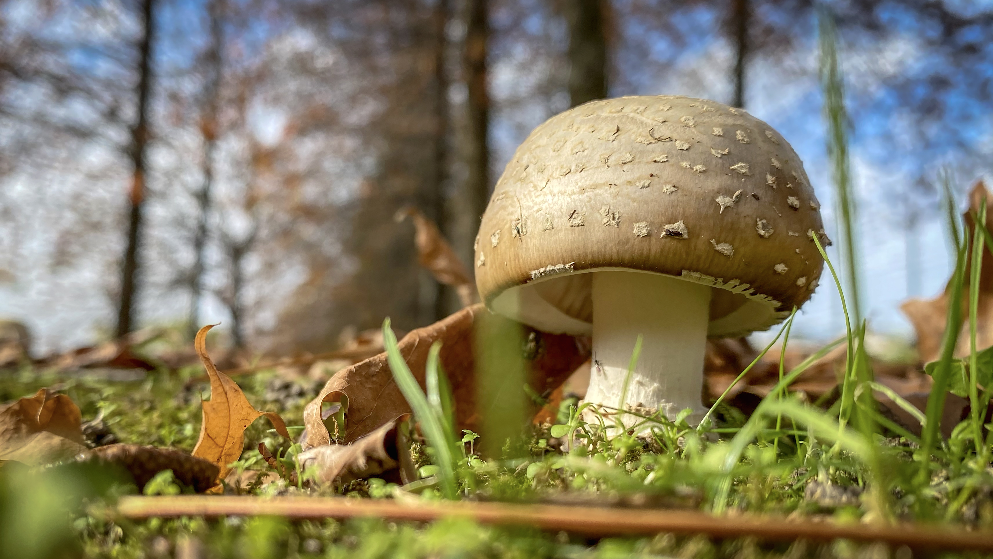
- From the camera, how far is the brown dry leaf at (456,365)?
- roughly 19.1 centimeters
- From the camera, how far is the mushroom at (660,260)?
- roughly 15.0 centimeters
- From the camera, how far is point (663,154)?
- roughly 15.3 centimeters
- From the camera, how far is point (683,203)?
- roughly 14.9 centimeters
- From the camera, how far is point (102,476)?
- roughly 11.2 centimeters
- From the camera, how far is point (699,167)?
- roughly 15.1 centimeters
